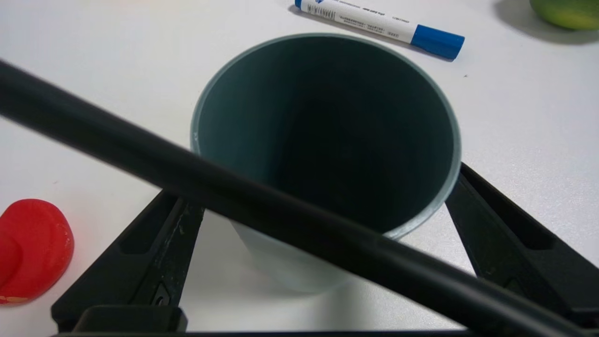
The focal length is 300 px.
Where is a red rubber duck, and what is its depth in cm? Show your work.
Location: (33, 248)
Endpoints: (36, 199), (36, 298)
Size in the image = 298 - 199 = 99 px
Physical size ≈ 5.0 cm
Depth = focal length · physical size / size in the image = 300 · 5.0 / 99 = 15.2 cm
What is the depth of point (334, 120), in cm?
12.5
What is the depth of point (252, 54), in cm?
9.2
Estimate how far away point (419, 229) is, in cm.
17.4
